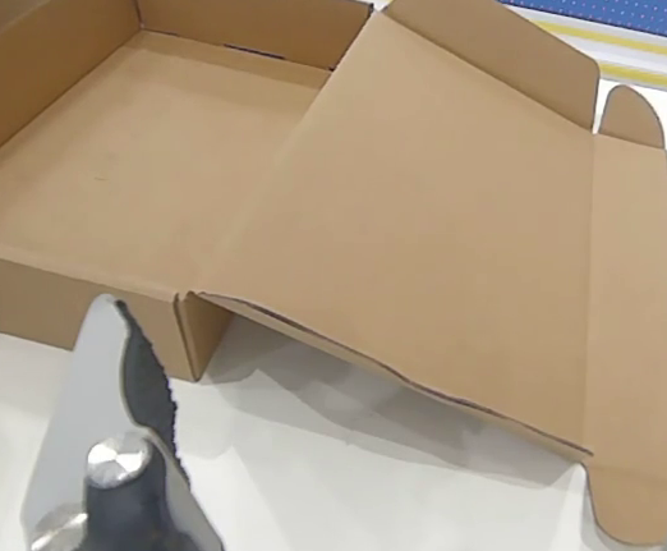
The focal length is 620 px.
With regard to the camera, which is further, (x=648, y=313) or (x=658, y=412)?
(x=648, y=313)

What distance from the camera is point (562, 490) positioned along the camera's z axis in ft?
0.941

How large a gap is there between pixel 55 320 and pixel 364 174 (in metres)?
0.173

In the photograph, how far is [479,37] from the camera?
1.565 feet

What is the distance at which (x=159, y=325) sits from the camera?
296 millimetres

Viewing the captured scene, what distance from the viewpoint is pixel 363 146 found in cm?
37.2

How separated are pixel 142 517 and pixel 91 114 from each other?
0.451 meters

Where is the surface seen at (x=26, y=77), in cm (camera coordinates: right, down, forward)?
(-21.1, -13.7, 46.1)

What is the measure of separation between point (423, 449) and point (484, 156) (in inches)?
8.13

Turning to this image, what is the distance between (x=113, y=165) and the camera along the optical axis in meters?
0.443

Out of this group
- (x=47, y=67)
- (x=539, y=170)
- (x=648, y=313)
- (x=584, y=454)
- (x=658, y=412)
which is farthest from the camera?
(x=47, y=67)

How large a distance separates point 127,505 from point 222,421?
0.238 m

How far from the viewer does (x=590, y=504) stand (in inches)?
11.07

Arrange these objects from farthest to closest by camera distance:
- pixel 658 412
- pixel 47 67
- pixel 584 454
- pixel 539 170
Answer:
1. pixel 47 67
2. pixel 539 170
3. pixel 658 412
4. pixel 584 454

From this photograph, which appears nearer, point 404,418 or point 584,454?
point 584,454

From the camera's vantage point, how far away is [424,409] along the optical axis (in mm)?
318

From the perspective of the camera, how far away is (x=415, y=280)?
1.029 ft

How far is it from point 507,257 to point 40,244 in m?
0.275

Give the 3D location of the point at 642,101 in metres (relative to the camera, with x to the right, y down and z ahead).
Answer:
(0.259, -0.148, 0.479)

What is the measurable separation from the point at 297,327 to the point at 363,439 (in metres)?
0.077

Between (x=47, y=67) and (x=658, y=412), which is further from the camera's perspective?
(x=47, y=67)

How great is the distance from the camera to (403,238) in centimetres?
33.1

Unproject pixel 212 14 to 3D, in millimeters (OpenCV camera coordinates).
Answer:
(-99, -217, 532)
